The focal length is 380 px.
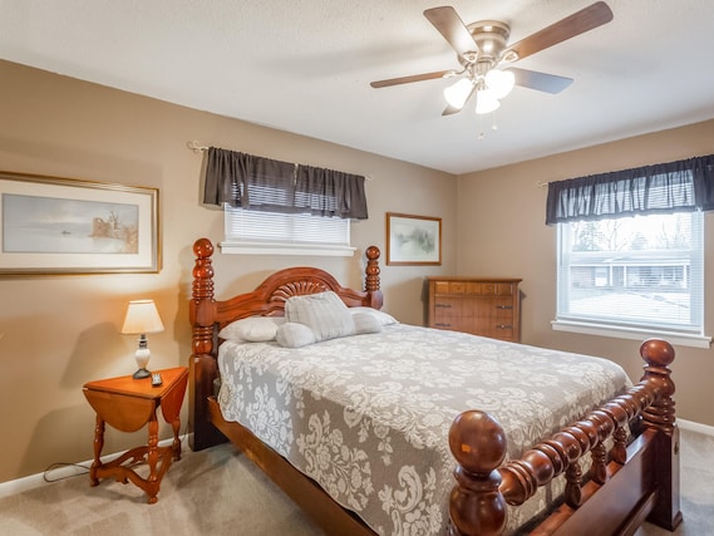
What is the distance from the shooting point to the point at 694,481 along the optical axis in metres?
2.25

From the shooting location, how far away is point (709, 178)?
2842 millimetres

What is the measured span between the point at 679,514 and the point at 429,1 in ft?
8.96

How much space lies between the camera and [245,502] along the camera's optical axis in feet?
6.86

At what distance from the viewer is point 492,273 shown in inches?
171

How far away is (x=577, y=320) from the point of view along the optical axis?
3.67 m

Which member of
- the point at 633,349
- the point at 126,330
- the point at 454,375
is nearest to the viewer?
the point at 454,375

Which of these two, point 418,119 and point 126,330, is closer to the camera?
point 126,330

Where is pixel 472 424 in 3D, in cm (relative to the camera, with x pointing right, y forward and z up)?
(29, 96, -40)

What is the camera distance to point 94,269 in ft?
7.93

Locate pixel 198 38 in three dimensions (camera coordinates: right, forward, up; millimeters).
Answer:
(-803, 1944, 1167)

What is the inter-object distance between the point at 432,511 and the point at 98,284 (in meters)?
2.37

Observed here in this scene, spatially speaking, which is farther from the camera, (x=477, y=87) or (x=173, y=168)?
(x=173, y=168)

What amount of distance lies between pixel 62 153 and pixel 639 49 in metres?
3.33

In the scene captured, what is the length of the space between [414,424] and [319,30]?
184 centimetres

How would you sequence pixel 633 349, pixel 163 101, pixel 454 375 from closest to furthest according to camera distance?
1. pixel 454 375
2. pixel 163 101
3. pixel 633 349

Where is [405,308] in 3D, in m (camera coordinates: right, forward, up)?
(0.54, 4.15, -0.44)

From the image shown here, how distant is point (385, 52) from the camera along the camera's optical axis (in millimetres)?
2048

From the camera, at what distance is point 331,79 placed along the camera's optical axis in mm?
2364

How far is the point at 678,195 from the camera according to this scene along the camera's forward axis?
2993 millimetres

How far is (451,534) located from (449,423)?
33cm

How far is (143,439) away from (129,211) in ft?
5.14

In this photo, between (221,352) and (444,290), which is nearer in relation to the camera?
(221,352)
